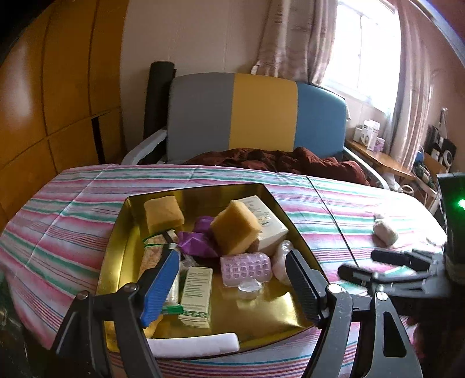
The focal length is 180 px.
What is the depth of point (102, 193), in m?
0.39
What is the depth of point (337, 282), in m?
0.23
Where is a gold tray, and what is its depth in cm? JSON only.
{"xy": [270, 318], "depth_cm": 19.2}
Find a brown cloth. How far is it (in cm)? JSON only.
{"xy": [299, 162], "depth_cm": 80.4}
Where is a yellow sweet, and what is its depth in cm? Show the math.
Location: (234, 227)
Opposite edges: (218, 246), (251, 212)
Apparent span = sqrt((251 - 218)**2 + (246 - 212)**2) = 47 px
Physical span ~ 6.7 cm
Distance from the camera = focal length * physical span / apparent span = 180 * 6.7 / 47 = 25.7 cm
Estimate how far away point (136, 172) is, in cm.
49.0
